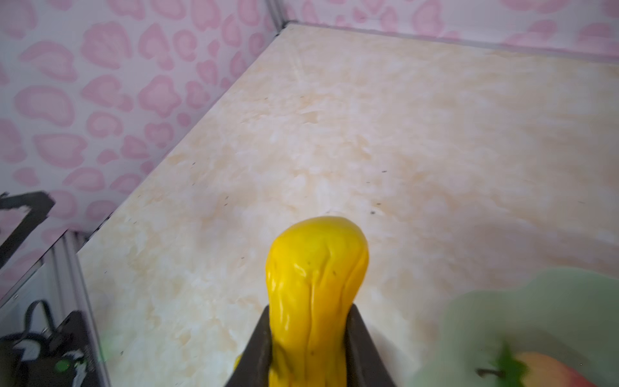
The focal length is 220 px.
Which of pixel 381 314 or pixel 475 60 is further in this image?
pixel 475 60

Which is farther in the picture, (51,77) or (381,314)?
(51,77)

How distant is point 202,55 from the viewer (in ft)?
1.78

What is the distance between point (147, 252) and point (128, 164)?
265 mm

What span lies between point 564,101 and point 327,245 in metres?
0.38

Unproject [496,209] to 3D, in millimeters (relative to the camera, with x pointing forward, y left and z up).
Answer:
(241, -211, -16)

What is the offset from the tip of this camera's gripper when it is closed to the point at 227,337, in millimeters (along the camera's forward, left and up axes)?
(183, 101, -121)

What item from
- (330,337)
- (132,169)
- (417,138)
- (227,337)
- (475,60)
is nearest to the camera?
(330,337)

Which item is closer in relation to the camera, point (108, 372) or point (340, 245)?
point (340, 245)

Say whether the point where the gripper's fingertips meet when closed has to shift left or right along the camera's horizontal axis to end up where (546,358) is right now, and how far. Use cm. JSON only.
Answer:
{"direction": "right", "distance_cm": 17.4}

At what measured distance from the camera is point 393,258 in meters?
0.25

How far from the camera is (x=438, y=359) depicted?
204mm

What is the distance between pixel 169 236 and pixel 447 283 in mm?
424

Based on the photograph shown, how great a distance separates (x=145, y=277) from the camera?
36.4 centimetres

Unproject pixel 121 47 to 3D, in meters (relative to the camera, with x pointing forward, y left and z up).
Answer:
(0.436, 0.375, 0.276)

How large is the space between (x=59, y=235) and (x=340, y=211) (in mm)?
643

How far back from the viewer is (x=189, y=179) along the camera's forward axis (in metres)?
0.43

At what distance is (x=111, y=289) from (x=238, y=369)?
0.46m

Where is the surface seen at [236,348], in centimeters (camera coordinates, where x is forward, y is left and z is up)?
(26.8, 8.8, -17.9)

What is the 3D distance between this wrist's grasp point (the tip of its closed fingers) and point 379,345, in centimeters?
17.7

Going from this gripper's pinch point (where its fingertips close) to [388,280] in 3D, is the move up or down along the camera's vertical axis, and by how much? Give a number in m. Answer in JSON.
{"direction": "down", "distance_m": 0.041}

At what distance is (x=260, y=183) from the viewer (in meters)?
0.37

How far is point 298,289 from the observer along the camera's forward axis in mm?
74

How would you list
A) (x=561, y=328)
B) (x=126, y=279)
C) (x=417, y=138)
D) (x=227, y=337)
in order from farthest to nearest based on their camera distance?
1. (x=126, y=279)
2. (x=417, y=138)
3. (x=227, y=337)
4. (x=561, y=328)

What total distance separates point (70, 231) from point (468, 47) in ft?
2.87

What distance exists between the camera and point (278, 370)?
2.82 inches

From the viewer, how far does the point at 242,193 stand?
37.3cm
